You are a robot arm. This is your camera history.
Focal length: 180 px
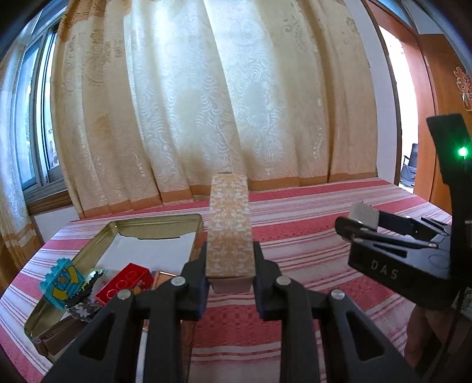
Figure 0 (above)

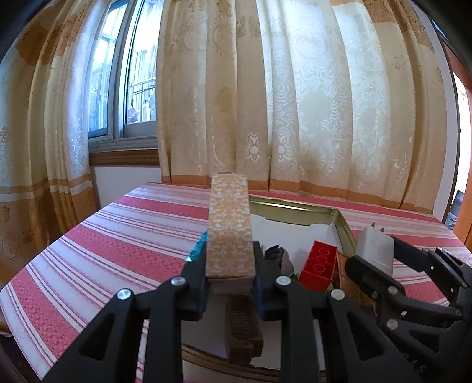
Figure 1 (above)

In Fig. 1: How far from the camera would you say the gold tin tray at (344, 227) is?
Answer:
25.4cm.
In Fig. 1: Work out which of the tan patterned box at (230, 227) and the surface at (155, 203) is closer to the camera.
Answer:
The tan patterned box at (230, 227).
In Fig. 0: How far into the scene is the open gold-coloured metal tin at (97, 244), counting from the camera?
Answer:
25.0cm.
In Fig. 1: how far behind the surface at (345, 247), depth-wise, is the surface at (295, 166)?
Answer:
22.6cm.
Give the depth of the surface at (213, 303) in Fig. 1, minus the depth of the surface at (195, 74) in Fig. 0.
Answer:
-18.5cm.
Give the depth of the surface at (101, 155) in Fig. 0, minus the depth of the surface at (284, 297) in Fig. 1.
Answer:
32.6cm.
